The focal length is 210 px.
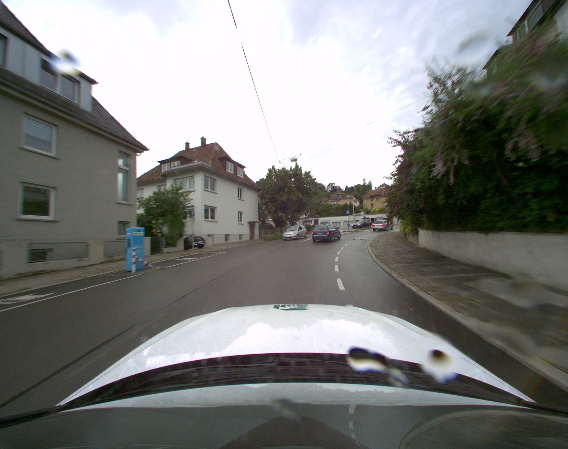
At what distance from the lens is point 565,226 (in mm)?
3900

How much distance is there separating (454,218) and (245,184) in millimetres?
23938

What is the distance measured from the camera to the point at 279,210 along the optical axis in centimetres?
3400

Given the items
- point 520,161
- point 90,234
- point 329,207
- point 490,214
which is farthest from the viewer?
point 329,207

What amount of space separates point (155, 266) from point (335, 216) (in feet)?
175

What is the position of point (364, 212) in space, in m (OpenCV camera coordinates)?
(22.40, -3.17, 62.41)

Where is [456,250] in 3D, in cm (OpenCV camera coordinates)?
(572, 92, 722)

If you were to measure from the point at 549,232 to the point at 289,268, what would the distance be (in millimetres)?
6262

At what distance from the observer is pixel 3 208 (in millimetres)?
8456

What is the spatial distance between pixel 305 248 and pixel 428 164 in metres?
8.64

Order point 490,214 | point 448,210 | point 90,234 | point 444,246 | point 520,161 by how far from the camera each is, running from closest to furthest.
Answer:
point 520,161, point 490,214, point 448,210, point 444,246, point 90,234

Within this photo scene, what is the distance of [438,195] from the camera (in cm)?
649

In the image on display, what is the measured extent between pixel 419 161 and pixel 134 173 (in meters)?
16.3

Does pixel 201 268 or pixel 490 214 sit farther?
pixel 201 268

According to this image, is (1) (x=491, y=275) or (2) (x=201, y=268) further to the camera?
(2) (x=201, y=268)

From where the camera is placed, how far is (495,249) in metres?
5.53

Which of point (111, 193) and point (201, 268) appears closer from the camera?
point (201, 268)

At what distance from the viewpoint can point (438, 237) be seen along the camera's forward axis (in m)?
8.49

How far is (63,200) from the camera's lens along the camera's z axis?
10369 mm

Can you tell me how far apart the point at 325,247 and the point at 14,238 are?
14.4 metres

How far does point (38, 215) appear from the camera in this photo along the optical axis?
36.9ft

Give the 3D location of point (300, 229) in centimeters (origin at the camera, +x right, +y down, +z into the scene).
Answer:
(132, 64, 2275)

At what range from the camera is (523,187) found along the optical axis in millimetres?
4055
